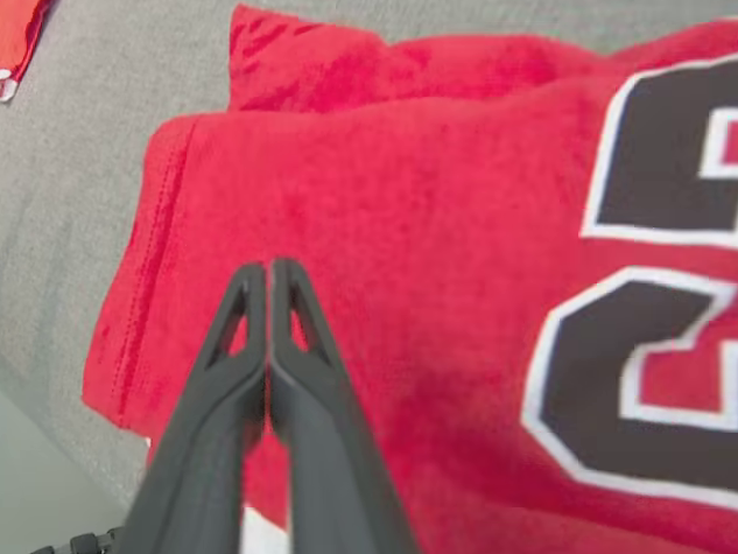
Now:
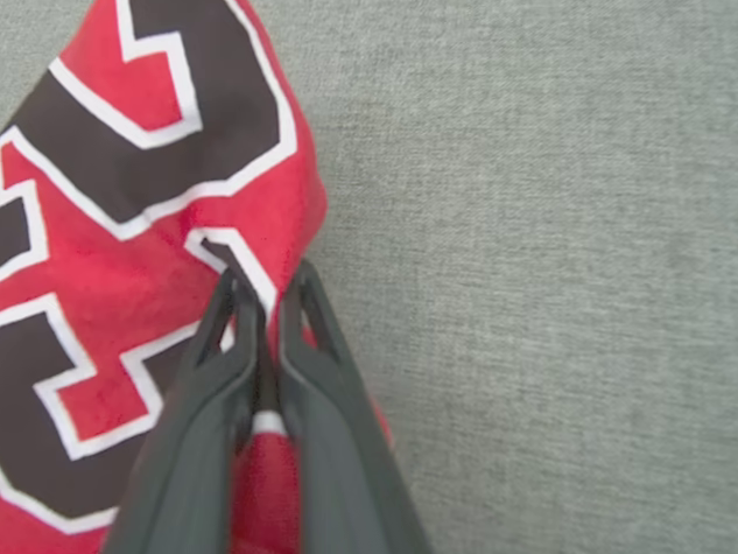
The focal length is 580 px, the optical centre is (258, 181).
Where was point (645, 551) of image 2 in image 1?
out of view
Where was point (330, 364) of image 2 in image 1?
on the gripper
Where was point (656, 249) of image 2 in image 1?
out of view
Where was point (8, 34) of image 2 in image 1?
out of view
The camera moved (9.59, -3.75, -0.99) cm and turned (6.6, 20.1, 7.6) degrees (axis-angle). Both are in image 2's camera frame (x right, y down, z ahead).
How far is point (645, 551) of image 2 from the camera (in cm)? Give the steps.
In image 1: out of view, so can't triangulate
Depth by eye: about 10.2 cm
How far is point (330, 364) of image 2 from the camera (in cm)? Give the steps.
In image 1: it moves with the camera, so can't triangulate
Depth by eye: about 7.5 cm
